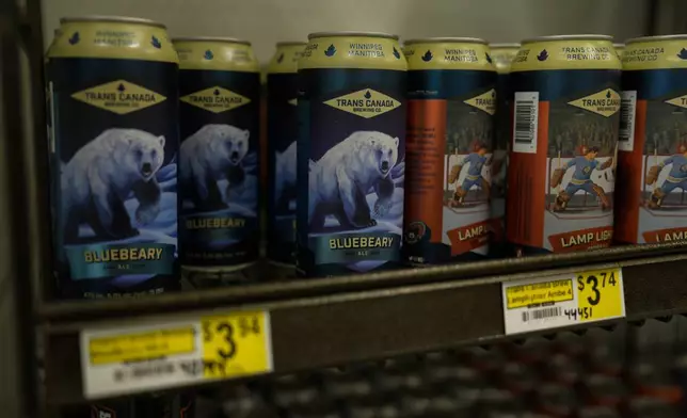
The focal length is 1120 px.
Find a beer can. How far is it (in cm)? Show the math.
Location: (114, 157)
Edges: (112, 18), (116, 295)
Apparent size = sqrt((116 - 112)**2 + (295 - 18)**2) = 277 px
Actual size ~ 14.9 cm
Distance from the camera = focal length * actual size / apparent size = 1120 * 14.9 / 277 = 60.2 cm
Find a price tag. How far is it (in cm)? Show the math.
Location: (174, 354)
Edges: (82, 367), (270, 339)
Apparent size = sqrt((270 - 82)**2 + (367 - 339)**2) = 190 px
Actual size ~ 9.4 cm
Distance from the camera = focal length * actual size / apparent size = 1120 * 9.4 / 190 = 55.4 cm
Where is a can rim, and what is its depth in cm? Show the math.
Location: (112, 19)
Edges: (61, 18), (165, 26)
Apparent size = sqrt((165 - 61)**2 + (26 - 18)**2) = 104 px
Actual size ~ 5.7 cm
Distance from the camera = focal length * actual size / apparent size = 1120 * 5.7 / 104 = 61.4 cm
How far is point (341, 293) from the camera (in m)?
0.589
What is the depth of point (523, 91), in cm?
69.8
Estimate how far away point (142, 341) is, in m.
0.546
